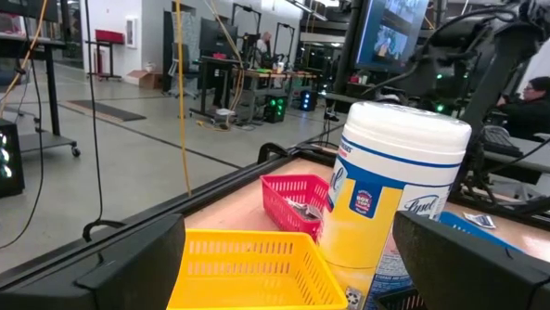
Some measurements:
Along the line the hand is pointing, how far ahead of the fingertips does the yellow tray @ x=248, y=269 lie? No need to be exact. Reply in plain English.
Answer:
18 centimetres more.
pointing at the yellow tray @ x=248, y=269: required horizontal and vertical move
No need to be exact. Reply in plain English.
Answer:
Needs 2 centimetres to the left and 16 centimetres down to point at the yellow tray @ x=248, y=269.
